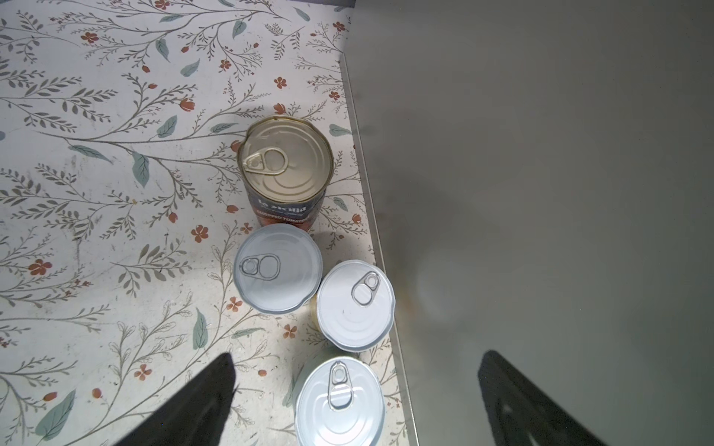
Depth reading at the spot at (356, 298)? No need to be exact.
Answer: Around 232 mm.
Where along the depth axis is the spot at (105, 304), counting from the camera? No need to be exact.
Answer: Around 230 mm.
Now find how far the spot at (130, 401) is from the spot at (97, 199). No need to be exact.
Answer: Around 182 mm.
